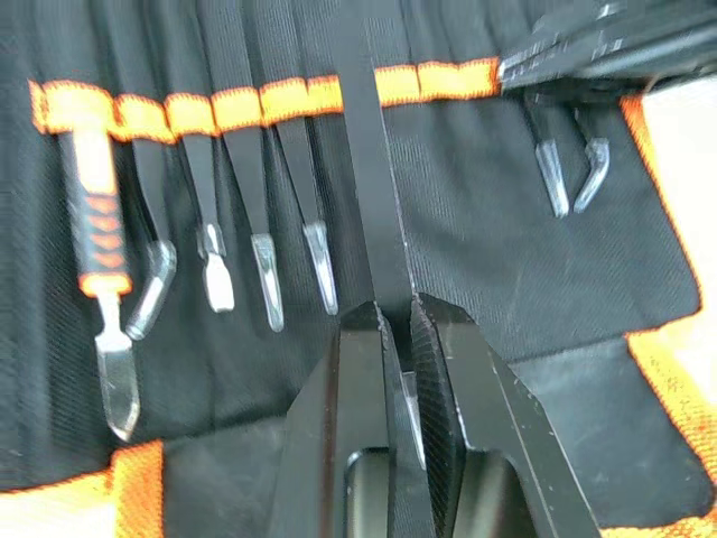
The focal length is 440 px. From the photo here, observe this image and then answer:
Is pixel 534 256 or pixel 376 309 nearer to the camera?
pixel 376 309

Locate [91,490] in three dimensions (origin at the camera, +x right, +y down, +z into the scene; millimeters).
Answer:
(-67, 57, 111)

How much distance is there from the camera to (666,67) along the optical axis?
123 millimetres

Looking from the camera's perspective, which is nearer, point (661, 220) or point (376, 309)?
point (376, 309)

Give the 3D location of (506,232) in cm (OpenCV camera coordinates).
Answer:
(4.6, -1.0, 13.6)

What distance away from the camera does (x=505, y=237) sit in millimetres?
135

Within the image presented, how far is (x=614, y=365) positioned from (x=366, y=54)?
11.4 cm

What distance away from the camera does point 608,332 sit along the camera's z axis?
0.134 metres

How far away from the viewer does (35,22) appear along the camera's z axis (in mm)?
120

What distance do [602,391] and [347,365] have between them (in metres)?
0.100

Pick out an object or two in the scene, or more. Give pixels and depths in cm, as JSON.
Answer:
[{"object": "tool roll", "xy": [225, 202], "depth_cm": 12.8}]

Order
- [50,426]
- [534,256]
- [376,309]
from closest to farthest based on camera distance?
[376,309] → [50,426] → [534,256]

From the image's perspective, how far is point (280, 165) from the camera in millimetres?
130

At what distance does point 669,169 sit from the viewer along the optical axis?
14.7 cm

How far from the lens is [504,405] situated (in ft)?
0.206

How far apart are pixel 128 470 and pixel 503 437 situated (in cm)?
10.1

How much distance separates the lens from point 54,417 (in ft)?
0.359

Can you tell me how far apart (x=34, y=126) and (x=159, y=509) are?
10.5cm
